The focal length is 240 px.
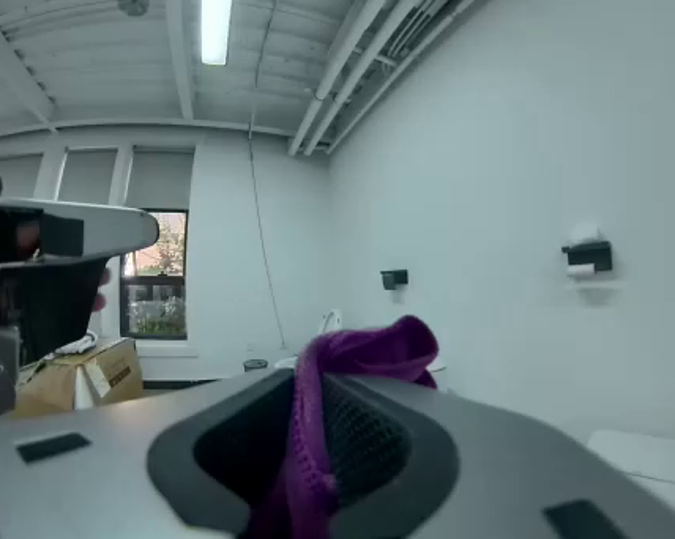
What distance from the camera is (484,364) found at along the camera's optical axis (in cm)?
109.1

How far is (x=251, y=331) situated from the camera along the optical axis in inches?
88.33

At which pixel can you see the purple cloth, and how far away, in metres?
(316, 432), 0.088 metres

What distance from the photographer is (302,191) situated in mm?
2568

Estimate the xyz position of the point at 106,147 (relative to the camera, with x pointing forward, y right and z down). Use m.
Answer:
(1.662, -2.456, -1.295)

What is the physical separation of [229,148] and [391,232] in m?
1.953

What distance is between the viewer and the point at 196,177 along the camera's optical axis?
2.079 metres

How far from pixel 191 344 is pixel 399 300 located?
74.98 inches

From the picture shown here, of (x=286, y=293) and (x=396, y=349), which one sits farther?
(x=286, y=293)

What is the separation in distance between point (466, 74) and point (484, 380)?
5.375ft

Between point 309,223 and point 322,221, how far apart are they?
0.505 feet

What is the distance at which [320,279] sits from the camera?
2.585 metres

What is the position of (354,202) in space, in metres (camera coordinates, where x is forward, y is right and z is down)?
(2.230, 0.166, -0.639)

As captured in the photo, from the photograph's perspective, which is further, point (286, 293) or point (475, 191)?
point (286, 293)

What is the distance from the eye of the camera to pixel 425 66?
50.46 inches

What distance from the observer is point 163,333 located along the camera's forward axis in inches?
82.05

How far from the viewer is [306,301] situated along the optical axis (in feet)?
8.215

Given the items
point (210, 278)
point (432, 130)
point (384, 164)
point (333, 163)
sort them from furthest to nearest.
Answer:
point (333, 163) → point (210, 278) → point (384, 164) → point (432, 130)
